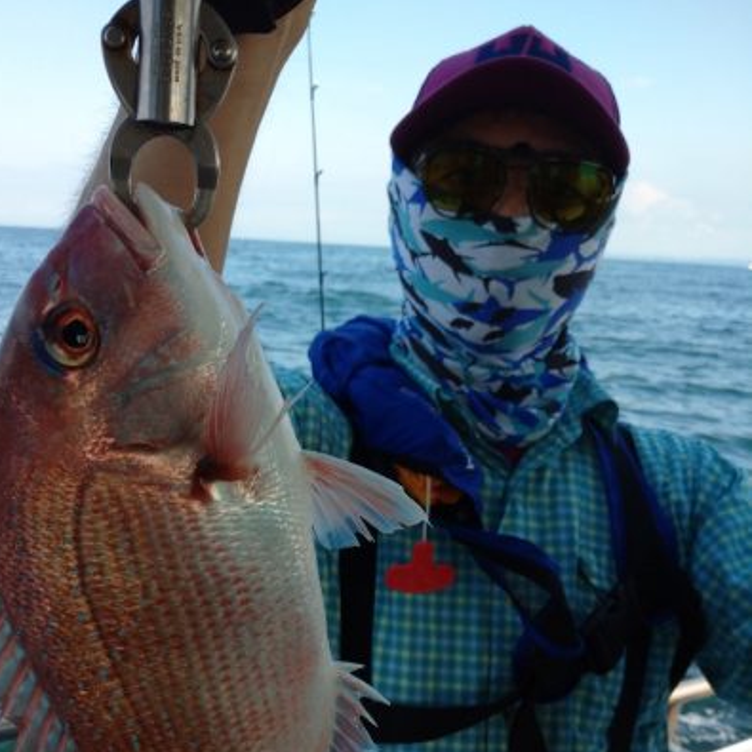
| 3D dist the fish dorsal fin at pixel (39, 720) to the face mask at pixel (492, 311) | 46.9 cm. |
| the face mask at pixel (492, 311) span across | 23.5 cm. |
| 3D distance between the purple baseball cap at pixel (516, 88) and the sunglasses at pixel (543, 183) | 6.9 cm. |
